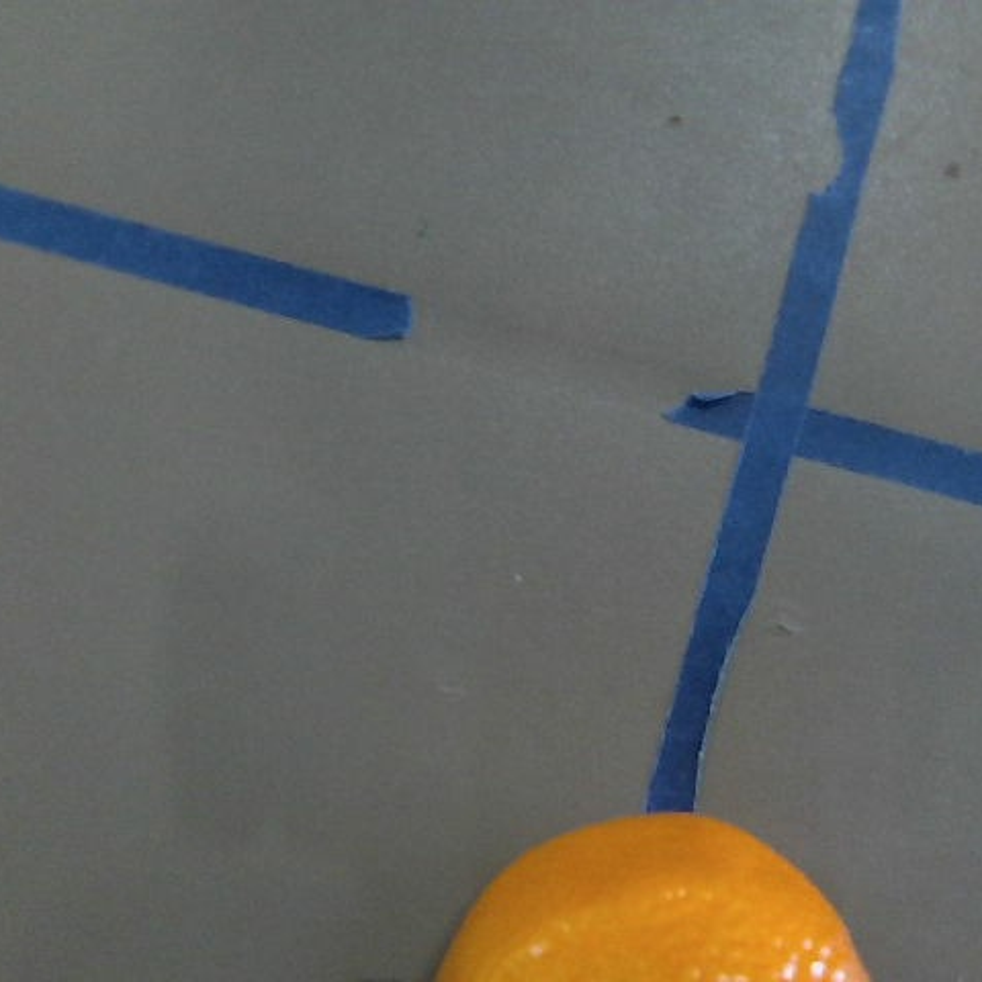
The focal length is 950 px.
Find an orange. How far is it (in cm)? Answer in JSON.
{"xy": [645, 899], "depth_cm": 14.1}
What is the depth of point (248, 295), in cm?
17.9
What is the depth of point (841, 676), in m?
0.18
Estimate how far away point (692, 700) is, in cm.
17.8
